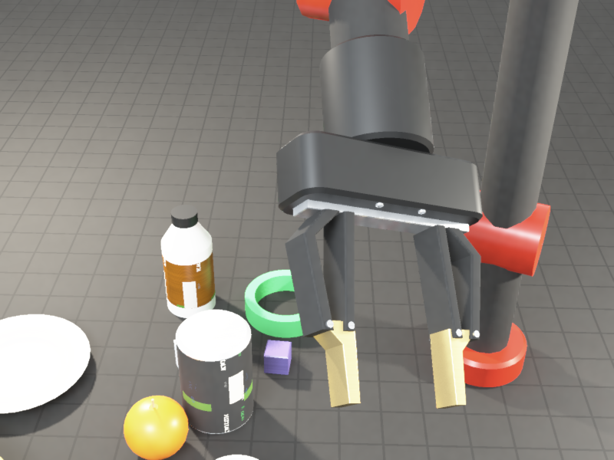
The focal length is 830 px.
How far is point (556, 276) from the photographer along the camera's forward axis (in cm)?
107.6

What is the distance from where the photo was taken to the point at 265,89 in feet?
5.010

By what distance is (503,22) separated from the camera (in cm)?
182.3

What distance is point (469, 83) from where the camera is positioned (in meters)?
1.561

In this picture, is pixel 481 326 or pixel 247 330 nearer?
pixel 247 330

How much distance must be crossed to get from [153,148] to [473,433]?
725 millimetres

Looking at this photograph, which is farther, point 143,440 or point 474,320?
point 143,440

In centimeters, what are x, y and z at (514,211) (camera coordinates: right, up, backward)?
(20.0, 1.8, -79.8)

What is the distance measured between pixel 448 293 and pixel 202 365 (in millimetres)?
327

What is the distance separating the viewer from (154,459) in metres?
0.805

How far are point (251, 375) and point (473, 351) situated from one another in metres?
0.247

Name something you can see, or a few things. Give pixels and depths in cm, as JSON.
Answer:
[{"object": "cube", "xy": [277, 357], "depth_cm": 90.7}, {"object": "bottle", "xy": [188, 264], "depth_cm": 95.2}, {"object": "can", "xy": [216, 370], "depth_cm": 79.5}]

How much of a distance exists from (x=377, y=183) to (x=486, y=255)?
33.5 cm

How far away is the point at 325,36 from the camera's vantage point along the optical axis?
5.719 ft

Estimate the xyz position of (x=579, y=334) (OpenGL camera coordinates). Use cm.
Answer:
(32.3, -12.4, -98.3)

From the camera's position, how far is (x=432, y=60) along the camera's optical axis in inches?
64.75

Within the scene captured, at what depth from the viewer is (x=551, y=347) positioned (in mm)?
964
